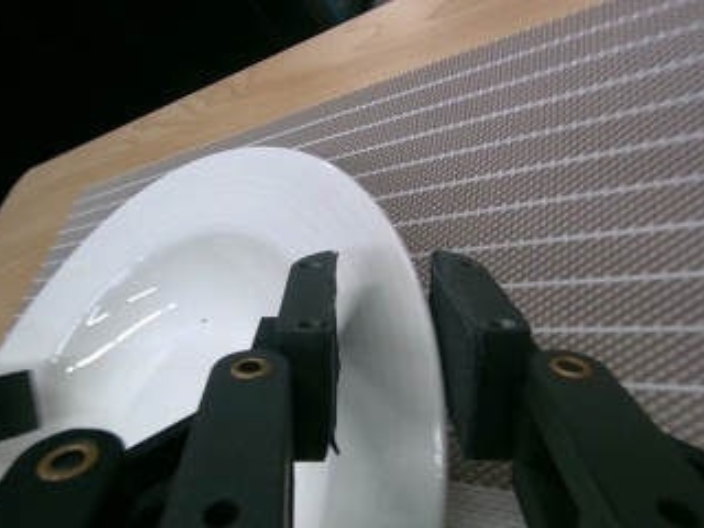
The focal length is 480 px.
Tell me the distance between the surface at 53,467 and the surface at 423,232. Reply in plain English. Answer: A string stretched from the surface at 53,467 to the surface at 423,232 would measure 11.9 centimetres.
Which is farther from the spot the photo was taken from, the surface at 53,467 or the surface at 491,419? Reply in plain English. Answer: Comparing how far the surface at 53,467 and the surface at 491,419 are from the camera, the farther is the surface at 491,419.
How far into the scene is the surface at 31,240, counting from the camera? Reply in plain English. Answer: The distance between the lens and the surface at 31,240 is 35.4 centimetres.
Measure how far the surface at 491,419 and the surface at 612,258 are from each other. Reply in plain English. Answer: The segment joining the surface at 491,419 and the surface at 612,258 has a length of 6.5 centimetres.
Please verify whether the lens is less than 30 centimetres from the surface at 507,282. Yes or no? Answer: Yes
